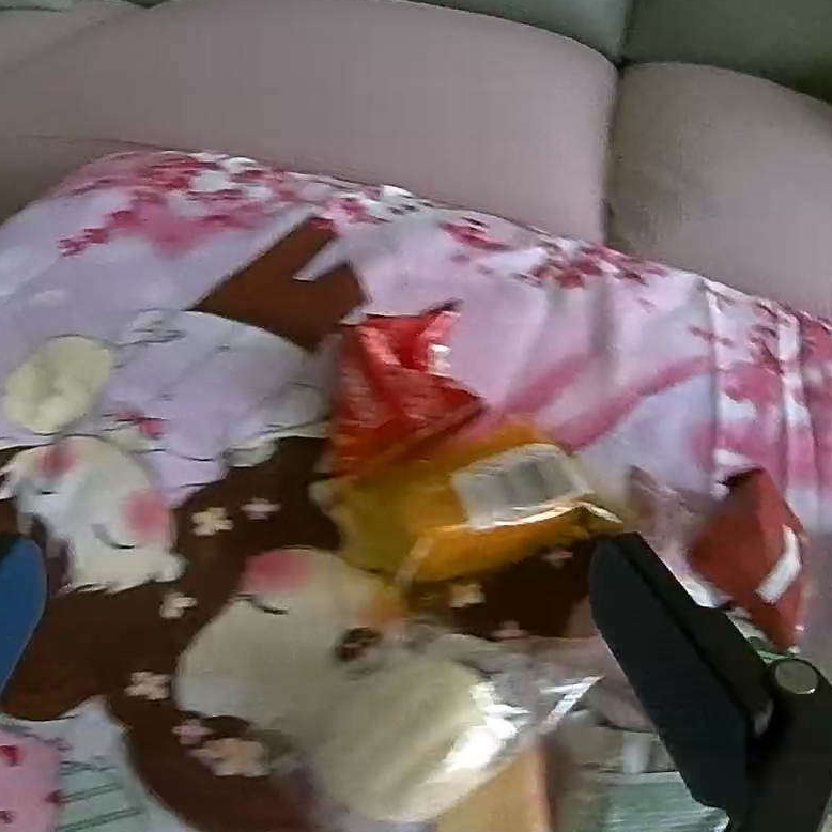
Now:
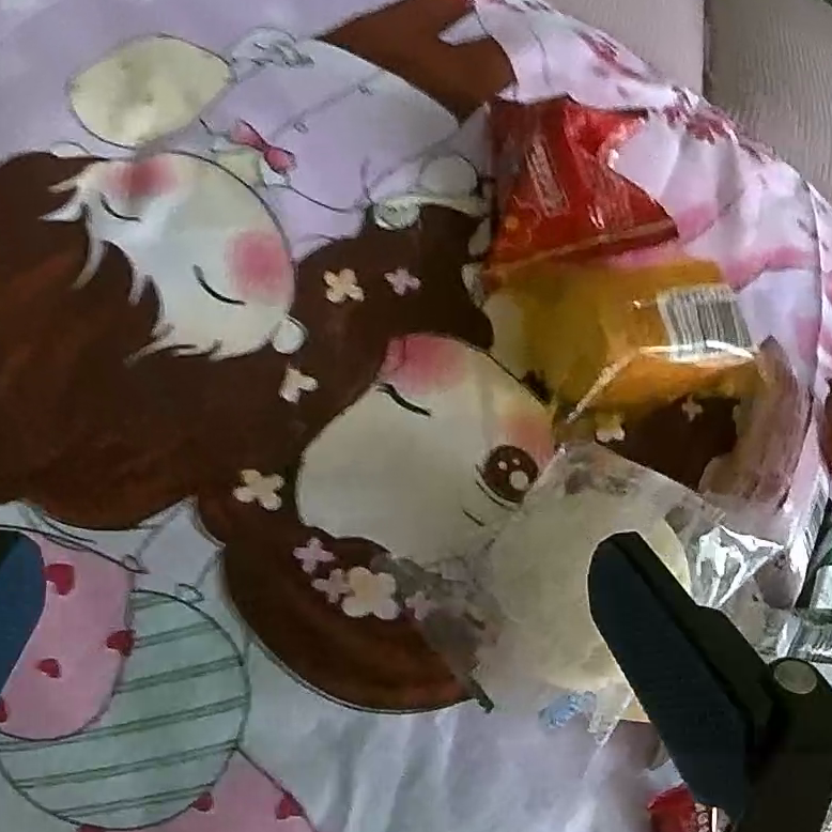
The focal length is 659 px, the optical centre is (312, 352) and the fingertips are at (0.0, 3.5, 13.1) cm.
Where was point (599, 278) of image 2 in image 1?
[412, 473]
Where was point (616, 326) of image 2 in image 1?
[416, 516]
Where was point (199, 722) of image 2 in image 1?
out of view
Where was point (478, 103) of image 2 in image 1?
[324, 333]
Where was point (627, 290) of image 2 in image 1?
[425, 480]
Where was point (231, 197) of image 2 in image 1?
[120, 465]
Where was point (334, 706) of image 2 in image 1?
out of view
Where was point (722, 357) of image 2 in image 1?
[534, 514]
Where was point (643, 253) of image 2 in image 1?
[457, 438]
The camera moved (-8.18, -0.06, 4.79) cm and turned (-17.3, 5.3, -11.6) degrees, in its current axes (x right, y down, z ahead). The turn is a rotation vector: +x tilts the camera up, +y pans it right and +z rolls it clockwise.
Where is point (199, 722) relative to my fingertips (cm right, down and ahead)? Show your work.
In image 1: out of view, so can't triangulate
Depth ≈ 15.0 cm
Right of the camera ≈ -2.9 cm
Down from the camera ≈ 9.6 cm
From the fingertips = (right, down, depth) - fingertips = (-2.9, 9.6, 15.0) - (0.0, 3.5, 13.1) = (-2.9, 6.1, 1.9) cm
Would closing now pinch that exact spot? no
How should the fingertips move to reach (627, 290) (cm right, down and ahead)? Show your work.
In image 1: (425, 480)
Lens distortion: too large to triangulate
Depth ≈ 18.8 cm
Right of the camera ≈ 9.8 cm
Down from the camera ≈ -1.9 cm
From the fingertips = (right, down, depth) - fingertips = (9.8, -1.9, 18.8) - (0.0, 3.5, 13.1) = (9.8, -5.4, 5.7) cm
Would closing now pinch that exact spot? no
